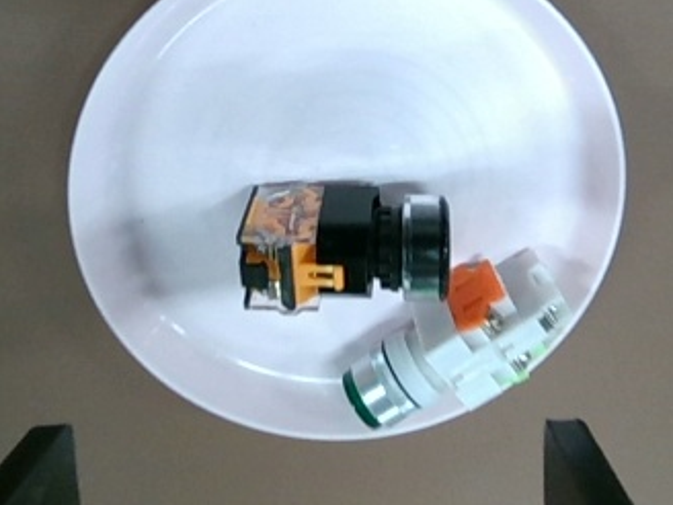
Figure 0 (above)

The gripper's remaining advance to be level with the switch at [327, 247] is 0.09 m.
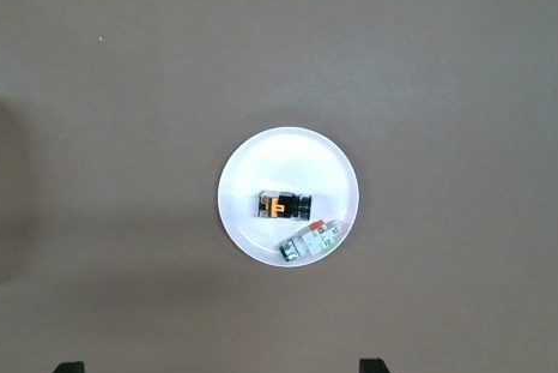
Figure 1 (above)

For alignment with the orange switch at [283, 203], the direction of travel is right.
